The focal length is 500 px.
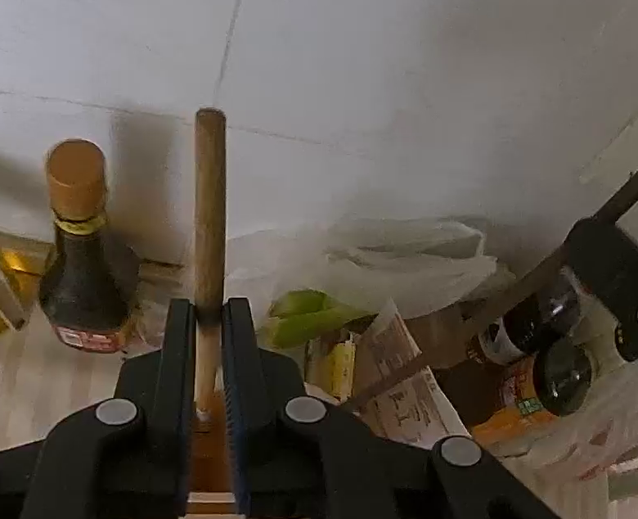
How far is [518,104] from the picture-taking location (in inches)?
10.37

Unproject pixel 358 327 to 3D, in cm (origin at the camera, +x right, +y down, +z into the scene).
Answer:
(3.0, 5.0, 36.7)

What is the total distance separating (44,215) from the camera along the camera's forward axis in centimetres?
35.1

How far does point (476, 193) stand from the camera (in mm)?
340

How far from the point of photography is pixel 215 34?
0.704 feet

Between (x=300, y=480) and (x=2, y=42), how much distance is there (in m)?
0.249

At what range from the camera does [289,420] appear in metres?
0.081

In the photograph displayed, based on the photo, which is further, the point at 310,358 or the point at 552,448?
the point at 552,448

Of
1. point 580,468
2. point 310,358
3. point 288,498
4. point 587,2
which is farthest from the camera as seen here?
point 580,468

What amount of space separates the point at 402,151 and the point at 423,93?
1.92 inches

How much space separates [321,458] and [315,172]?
254mm

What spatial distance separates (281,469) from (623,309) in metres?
0.101

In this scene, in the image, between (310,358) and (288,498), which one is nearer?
(288,498)

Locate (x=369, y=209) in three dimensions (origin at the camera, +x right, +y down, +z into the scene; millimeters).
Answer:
(36, -34, 354)

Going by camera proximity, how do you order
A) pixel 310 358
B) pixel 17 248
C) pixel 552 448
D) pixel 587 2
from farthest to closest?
pixel 552 448, pixel 17 248, pixel 310 358, pixel 587 2

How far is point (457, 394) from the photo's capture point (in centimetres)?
37.8

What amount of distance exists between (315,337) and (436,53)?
0.662 feet

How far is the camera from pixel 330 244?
38.1 centimetres

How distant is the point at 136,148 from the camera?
28.5cm

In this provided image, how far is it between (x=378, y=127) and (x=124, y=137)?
0.150 metres

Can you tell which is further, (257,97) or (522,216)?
(522,216)

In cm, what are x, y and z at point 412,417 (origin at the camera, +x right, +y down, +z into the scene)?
(6.8, 11.0, 33.5)

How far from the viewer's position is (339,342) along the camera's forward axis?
1.121 ft
